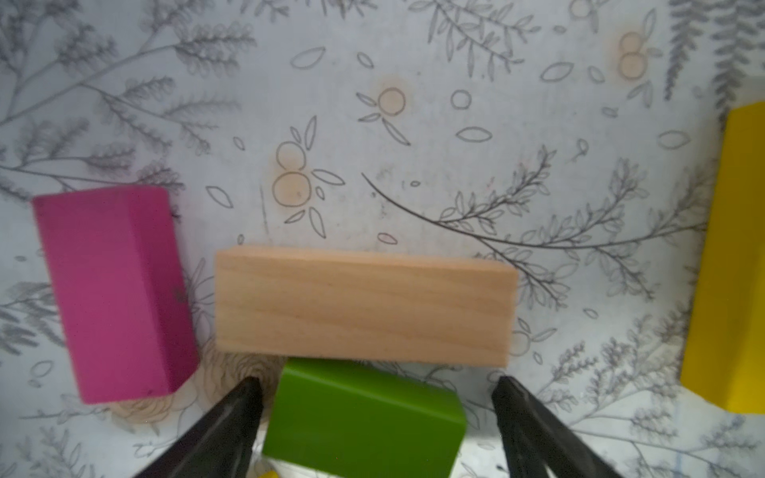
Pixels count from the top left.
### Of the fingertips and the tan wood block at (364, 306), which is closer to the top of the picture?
The tan wood block at (364, 306)

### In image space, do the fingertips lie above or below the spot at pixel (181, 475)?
Above

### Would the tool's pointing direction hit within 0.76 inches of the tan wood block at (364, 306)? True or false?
False

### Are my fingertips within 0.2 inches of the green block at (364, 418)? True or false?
False

